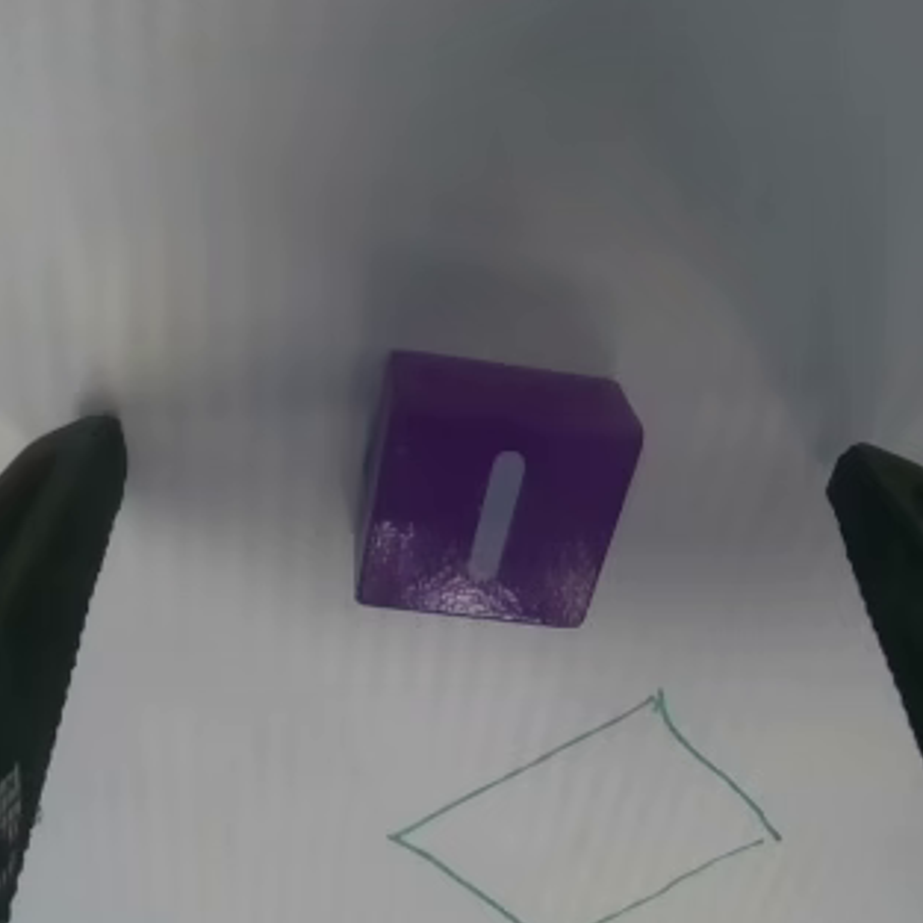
Q1. For a 0.02 m opening, is the purple cube seen at column 505, row 440 narrow enough? (Y/N)
A1. N

Q2. Which is nearest the camera out of the square seen at column 617, row 818 and the purple cube seen at column 505, row 440?
A2. purple cube

